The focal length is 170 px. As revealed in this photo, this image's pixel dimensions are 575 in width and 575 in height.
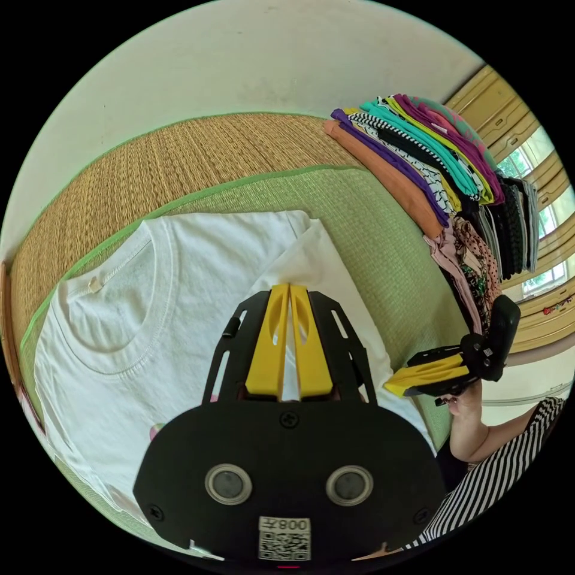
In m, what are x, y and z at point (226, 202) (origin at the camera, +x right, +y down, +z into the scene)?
(-0.101, -0.143, 0.238)

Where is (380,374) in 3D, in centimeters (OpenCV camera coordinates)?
(14.8, 13.4, 23.1)

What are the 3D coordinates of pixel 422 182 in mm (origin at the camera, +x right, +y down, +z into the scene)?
(353, -287, 305)

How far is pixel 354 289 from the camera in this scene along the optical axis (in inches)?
9.96

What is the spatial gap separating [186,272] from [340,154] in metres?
0.51

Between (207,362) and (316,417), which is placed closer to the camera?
(316,417)

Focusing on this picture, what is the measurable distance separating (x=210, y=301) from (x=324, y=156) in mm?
444

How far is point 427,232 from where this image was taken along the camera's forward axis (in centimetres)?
37.2

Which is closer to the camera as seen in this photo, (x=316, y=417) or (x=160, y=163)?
(x=316, y=417)

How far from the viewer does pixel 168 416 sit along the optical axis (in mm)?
146

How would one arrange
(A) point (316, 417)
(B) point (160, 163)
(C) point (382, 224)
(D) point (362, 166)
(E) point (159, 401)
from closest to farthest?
(A) point (316, 417)
(E) point (159, 401)
(B) point (160, 163)
(C) point (382, 224)
(D) point (362, 166)

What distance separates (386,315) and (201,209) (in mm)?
361

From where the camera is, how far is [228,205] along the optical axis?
0.24m

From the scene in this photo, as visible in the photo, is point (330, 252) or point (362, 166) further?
point (362, 166)

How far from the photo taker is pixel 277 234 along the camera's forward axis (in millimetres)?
241

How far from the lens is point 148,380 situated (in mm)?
150

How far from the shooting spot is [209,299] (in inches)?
7.79

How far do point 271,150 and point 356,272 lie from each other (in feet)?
1.09

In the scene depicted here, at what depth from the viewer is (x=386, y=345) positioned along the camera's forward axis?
0.27 metres

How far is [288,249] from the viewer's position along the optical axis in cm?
24.0

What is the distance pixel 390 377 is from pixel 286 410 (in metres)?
0.26

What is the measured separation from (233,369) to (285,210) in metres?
0.26

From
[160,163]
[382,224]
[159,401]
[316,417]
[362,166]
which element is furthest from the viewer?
[362,166]
